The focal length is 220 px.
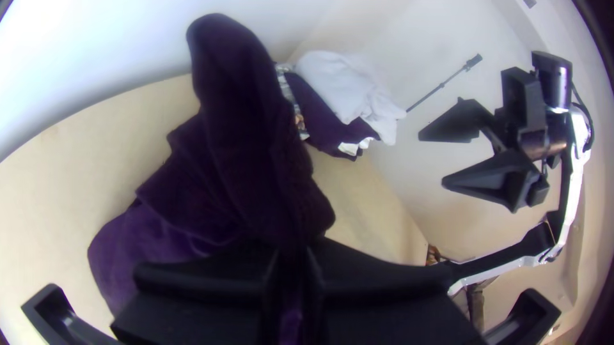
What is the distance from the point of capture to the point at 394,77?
140.7cm

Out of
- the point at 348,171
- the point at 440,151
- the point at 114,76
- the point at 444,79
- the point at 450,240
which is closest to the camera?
the point at 114,76

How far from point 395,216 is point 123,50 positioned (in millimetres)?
748

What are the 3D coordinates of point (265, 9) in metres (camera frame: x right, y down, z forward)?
(-0.071, -0.452, 0.465)

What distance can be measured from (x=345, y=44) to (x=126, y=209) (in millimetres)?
1319

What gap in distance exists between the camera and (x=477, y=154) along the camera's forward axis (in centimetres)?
117.9

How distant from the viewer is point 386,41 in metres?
1.31

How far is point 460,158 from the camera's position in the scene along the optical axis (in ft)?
4.25

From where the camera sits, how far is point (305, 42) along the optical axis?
824 millimetres

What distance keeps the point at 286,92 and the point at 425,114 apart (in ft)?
4.51

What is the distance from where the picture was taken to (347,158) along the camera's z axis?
532 millimetres

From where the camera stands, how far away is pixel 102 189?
197mm

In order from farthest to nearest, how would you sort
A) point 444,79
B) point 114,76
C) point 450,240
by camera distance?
point 450,240, point 444,79, point 114,76

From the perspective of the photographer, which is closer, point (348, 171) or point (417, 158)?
point (348, 171)

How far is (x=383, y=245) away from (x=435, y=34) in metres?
1.52

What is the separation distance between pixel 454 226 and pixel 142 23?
229.4cm

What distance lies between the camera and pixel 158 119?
28.8cm

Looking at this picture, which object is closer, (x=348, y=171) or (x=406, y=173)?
(x=348, y=171)

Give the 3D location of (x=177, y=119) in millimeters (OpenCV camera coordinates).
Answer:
(-181, -92, 309)

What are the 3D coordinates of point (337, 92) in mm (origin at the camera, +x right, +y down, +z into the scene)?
(82, -151, 370)

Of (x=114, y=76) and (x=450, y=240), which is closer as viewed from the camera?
(x=114, y=76)

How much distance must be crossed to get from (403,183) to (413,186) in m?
0.10

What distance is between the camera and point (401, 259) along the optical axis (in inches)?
19.19
